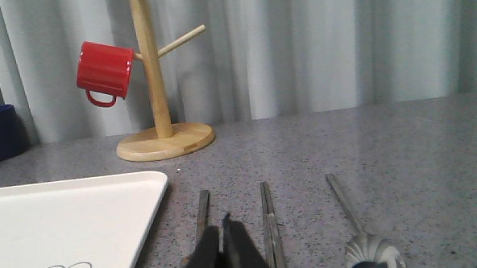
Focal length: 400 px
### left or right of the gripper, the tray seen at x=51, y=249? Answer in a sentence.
In this image, the tray seen at x=51, y=249 sits on the gripper's left.

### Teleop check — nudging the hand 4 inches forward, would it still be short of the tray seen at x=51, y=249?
yes

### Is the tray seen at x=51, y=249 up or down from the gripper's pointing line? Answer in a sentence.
To aim directly at the tray seen at x=51, y=249, the end effector must shift, in its own frame, down.

